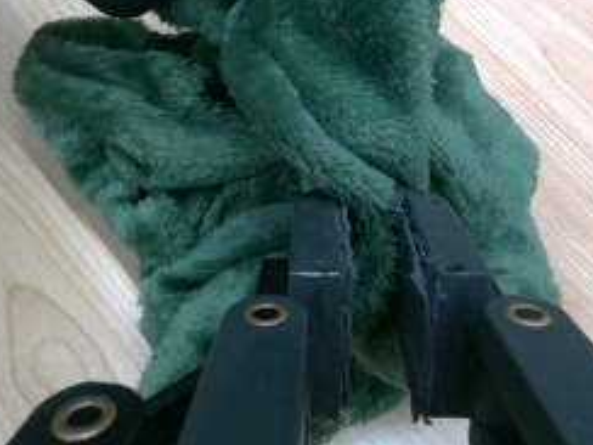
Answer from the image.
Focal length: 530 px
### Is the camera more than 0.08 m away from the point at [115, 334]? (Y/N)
Y

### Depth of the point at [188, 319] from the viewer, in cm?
11 cm or so.

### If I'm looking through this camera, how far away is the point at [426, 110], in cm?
It's about 10 cm away.

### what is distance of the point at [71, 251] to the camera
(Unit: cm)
It's roughly 17 cm from the lens.

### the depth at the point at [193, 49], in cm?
Depth: 16 cm.

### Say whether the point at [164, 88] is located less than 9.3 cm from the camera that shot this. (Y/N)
N

